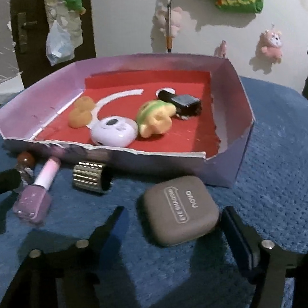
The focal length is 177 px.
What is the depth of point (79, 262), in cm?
6.1
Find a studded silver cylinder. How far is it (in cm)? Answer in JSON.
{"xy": [88, 180], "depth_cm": 13.3}
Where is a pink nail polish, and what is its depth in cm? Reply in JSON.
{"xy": [35, 194], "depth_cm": 11.9}
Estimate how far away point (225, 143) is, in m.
0.188
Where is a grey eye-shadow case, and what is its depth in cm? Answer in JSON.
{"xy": [181, 210], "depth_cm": 11.5}
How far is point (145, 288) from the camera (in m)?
0.092
